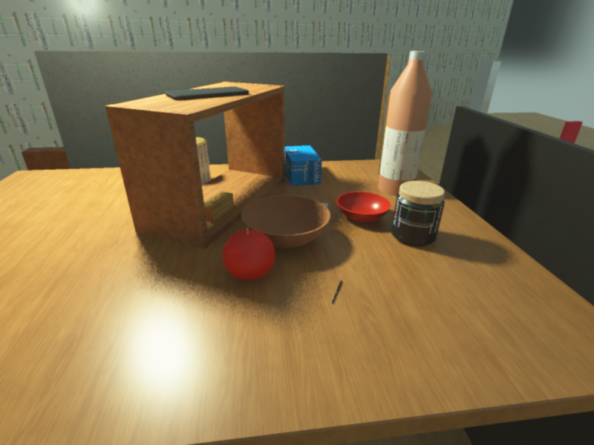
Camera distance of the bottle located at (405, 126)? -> 76 cm
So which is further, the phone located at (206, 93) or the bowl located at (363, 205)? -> the bowl
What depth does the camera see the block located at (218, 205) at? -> 70 cm
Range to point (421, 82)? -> 73 cm
